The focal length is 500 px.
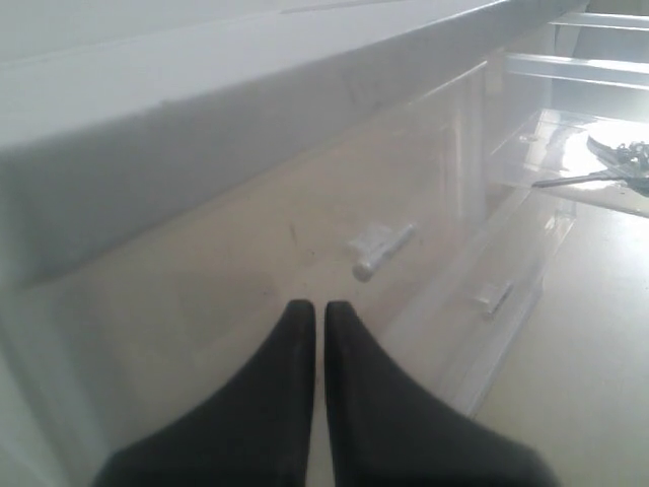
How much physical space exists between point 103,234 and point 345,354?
0.045 m

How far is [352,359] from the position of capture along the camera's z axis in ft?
0.283

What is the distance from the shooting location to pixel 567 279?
16.75 inches

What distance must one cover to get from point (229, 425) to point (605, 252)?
0.471 meters

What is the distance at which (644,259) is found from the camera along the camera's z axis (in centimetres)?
43.5

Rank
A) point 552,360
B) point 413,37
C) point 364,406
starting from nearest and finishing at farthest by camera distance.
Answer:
point 364,406, point 413,37, point 552,360

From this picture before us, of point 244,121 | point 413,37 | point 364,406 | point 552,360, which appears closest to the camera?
point 364,406

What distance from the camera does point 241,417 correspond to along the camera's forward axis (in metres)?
0.066

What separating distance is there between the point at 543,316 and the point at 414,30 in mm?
315

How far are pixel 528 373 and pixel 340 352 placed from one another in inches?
11.59

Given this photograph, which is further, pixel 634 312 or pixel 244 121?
pixel 634 312

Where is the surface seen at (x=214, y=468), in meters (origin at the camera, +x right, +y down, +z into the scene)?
(-0.011, 0.025, 0.051)

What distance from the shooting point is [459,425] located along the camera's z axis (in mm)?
65

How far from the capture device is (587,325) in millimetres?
373

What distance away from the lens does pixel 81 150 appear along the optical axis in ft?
0.234

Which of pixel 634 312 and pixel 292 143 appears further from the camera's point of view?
pixel 634 312

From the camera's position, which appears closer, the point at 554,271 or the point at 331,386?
the point at 331,386

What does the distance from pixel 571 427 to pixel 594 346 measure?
0.079 m

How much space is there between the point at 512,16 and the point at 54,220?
0.650 feet

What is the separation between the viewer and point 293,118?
10.3 cm

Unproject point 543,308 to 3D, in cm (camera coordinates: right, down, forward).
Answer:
(17.4, 6.9, 39.6)

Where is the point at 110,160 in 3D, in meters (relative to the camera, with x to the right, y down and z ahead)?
(-0.032, -0.009, 0.075)

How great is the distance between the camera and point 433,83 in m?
0.156
